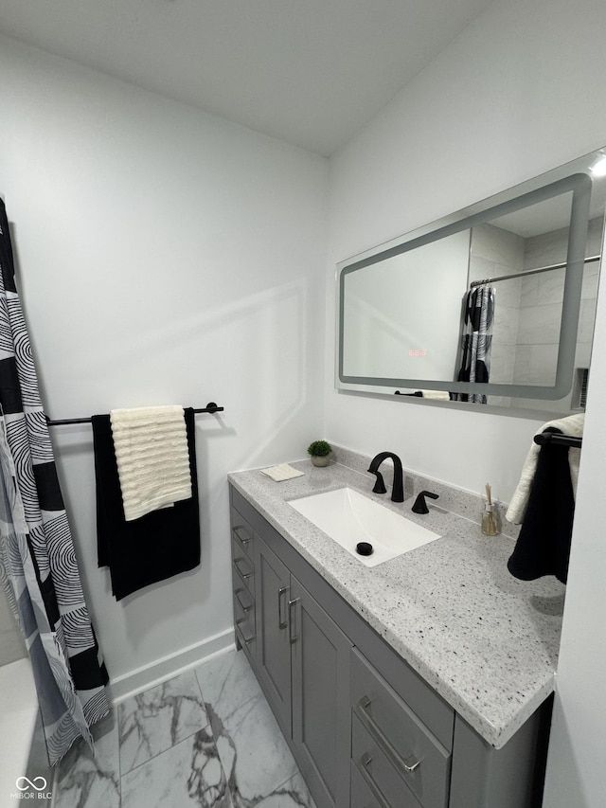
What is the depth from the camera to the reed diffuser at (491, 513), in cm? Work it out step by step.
Edges: (488, 484), (488, 536)
Physical size across the view ≈ 16.0 cm
Apparent size = 536 - 484 = 52 px
Focal length ≈ 320 px
Depth = focal length * physical size / apparent size = 320 * 16.0 / 52 = 98.5 cm
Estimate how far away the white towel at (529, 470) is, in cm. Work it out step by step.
Edges: (558, 418), (518, 525)
Physical size across the view ≈ 22.5 cm
Apparent size = sqrt((558 - 518)^2 + (525 - 418)^2) = 114 px
Depth = focal length * physical size / apparent size = 320 * 22.5 / 114 = 63.2 cm
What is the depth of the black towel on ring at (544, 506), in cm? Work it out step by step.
Edges: (553, 429), (536, 580)
Physical size across the view ≈ 28.9 cm
Apparent size = sqrt((553 - 536)^2 + (580 - 429)^2) = 152 px
Depth = focal length * physical size / apparent size = 320 * 28.9 / 152 = 60.8 cm
